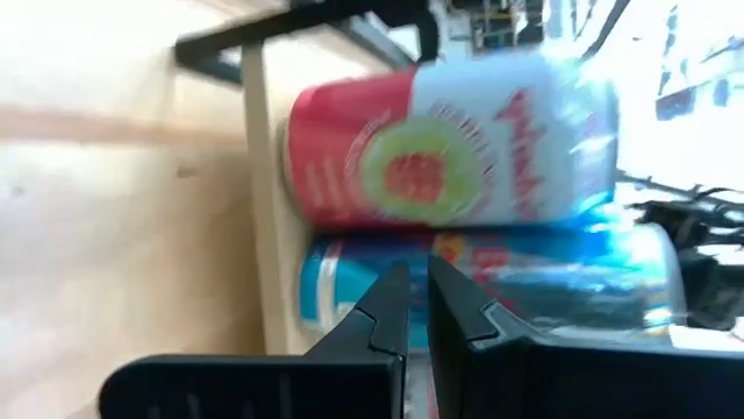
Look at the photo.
Prompt: What length does the red-and-white can have?
Response: It's about 0.115 m long.

Prompt: Looking at the picture, what's the actual width of the red-and-white can?
Response: Something like 0.059 m.

Prompt: At what distance from the camera does the red-and-white can appear?
Response: Close to 0.125 m.

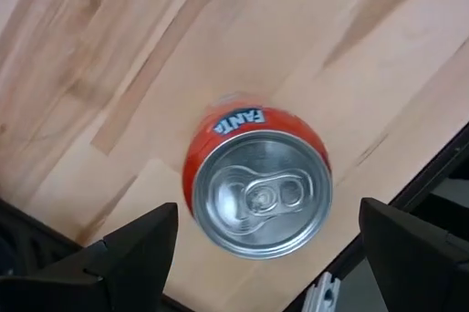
Prompt: Looking at the picture, what's the actual width of the orange Fanta can?
Response: Something like 0.062 m.

Prompt: At what distance from the camera does the orange Fanta can appear?
Response: Close to 0.112 m.

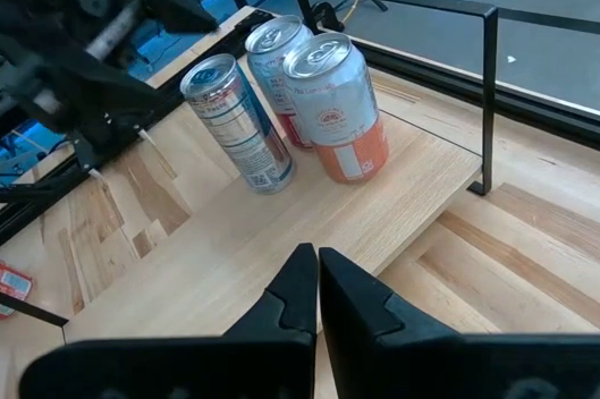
Prompt: Looking at the picture, what's the actual width of the slim blue-and-silver can near (238, 124)?
Response: Something like 0.050 m.

Prompt: At what distance from the camera does the orange-and-white can near (338, 105) appear?
Response: Close to 0.273 m.

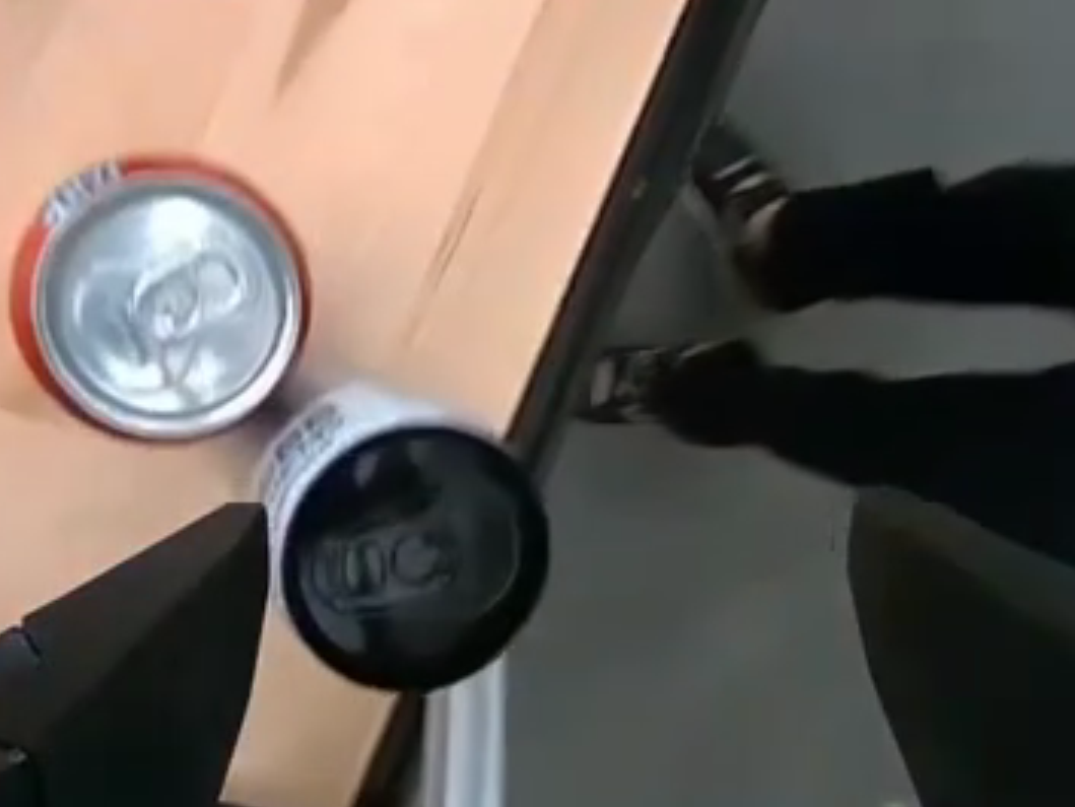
Prompt: Looking at the picture, what's the actual width of the red can near (162, 303)?
Response: Something like 0.057 m.

Prompt: At what distance from the camera does the black can near (409, 552) appear?
Response: Close to 0.196 m.

